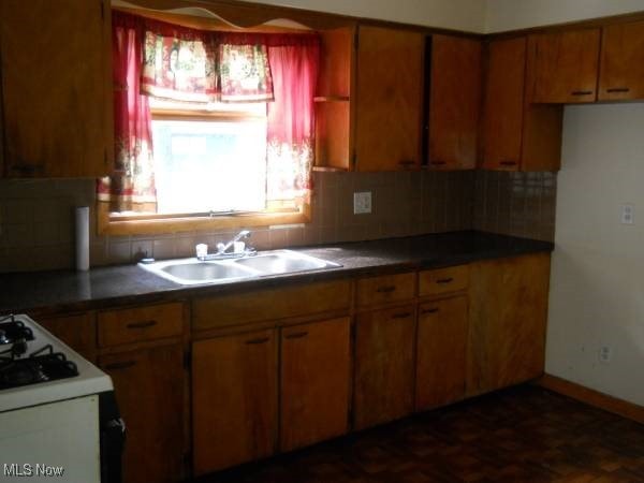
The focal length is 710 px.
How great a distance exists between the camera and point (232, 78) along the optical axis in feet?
11.3

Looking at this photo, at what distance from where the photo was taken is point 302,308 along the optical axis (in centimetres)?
312

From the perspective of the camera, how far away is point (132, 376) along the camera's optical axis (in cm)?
270

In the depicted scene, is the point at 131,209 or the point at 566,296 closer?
the point at 131,209

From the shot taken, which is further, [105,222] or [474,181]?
[474,181]

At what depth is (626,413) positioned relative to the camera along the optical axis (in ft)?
12.5

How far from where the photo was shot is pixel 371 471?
3.15 meters

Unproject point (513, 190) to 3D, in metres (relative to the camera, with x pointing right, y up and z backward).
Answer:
(1.17, 0.31, -4.32)

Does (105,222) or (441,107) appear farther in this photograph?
(441,107)

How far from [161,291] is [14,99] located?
34.9 inches

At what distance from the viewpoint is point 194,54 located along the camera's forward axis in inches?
131

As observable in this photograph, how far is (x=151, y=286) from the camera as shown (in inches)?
110

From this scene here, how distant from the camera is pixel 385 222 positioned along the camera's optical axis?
13.7ft

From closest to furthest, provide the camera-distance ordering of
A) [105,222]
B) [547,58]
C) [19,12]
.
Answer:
[19,12] → [105,222] → [547,58]

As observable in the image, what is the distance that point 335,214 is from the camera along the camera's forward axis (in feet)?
13.0

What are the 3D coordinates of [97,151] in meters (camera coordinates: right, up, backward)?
(-0.89, 0.36, -2.81)

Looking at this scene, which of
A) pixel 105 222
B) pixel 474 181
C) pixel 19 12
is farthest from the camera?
pixel 474 181

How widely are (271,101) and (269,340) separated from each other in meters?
1.24

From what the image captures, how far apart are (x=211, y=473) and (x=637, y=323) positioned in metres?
2.33

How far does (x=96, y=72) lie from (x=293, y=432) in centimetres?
175

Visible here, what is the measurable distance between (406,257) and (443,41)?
123 cm

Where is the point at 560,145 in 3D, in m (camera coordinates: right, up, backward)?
(1.36, 0.55, -4.02)

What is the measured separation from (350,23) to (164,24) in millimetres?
921
